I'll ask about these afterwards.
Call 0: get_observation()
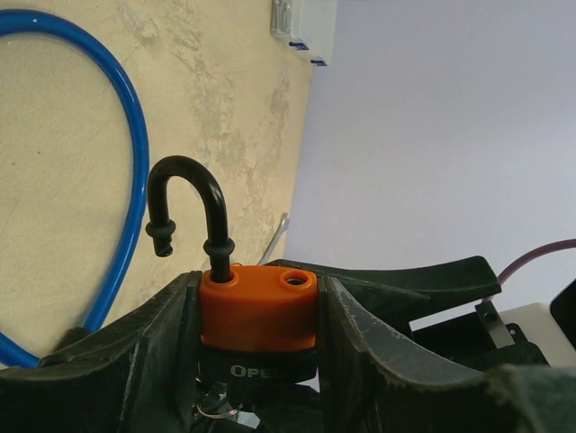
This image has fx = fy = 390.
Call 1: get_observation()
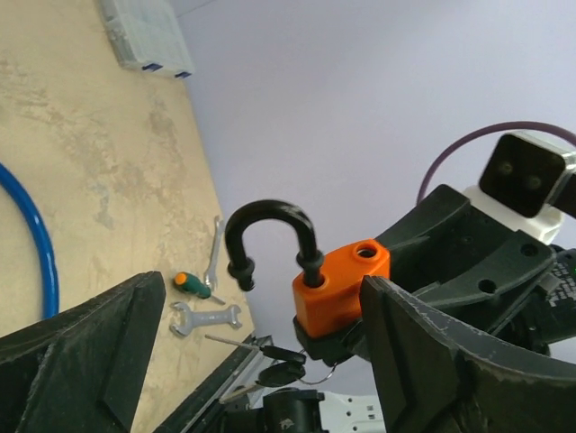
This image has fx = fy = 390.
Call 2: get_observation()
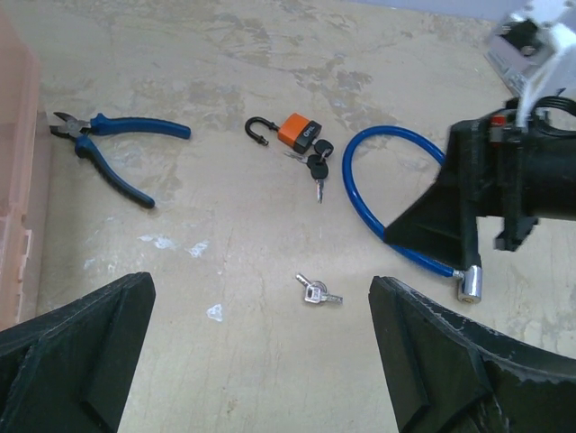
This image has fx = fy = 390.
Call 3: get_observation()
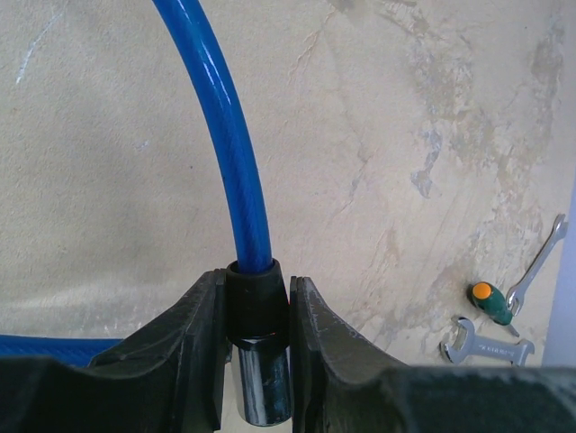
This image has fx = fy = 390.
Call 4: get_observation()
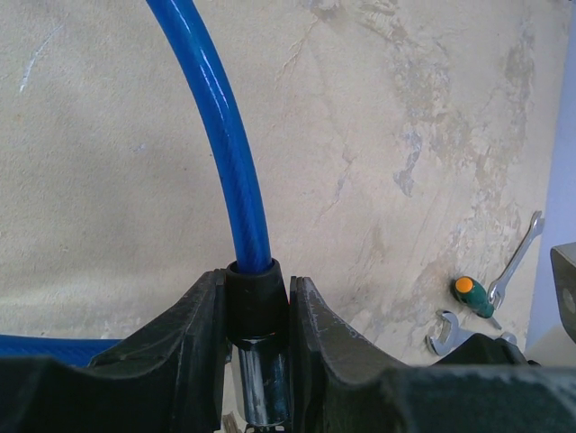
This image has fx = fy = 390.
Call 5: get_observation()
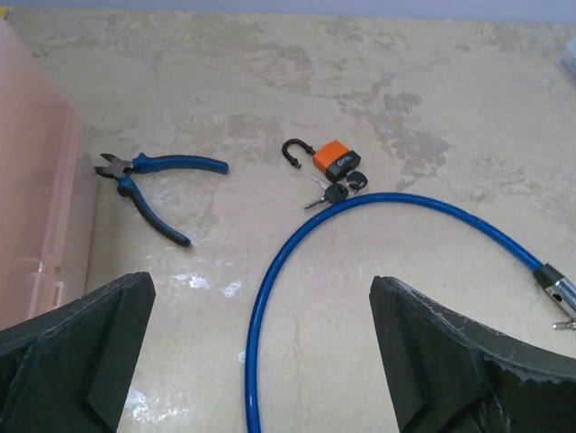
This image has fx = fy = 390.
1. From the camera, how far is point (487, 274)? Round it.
approximately 44 cm
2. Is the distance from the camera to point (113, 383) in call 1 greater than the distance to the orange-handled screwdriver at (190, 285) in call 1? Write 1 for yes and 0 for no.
0
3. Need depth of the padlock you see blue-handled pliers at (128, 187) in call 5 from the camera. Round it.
approximately 43 cm
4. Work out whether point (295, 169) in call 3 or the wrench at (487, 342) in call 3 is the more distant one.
the wrench at (487, 342) in call 3
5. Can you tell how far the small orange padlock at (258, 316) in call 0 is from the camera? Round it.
approximately 12 cm
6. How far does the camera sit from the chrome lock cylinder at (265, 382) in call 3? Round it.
approximately 14 cm
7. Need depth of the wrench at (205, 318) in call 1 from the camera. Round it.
approximately 59 cm
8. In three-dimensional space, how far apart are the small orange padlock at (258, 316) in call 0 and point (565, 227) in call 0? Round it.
approximately 71 cm
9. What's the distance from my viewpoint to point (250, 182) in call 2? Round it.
approximately 46 cm
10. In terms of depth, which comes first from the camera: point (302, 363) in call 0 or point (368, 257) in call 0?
point (302, 363) in call 0
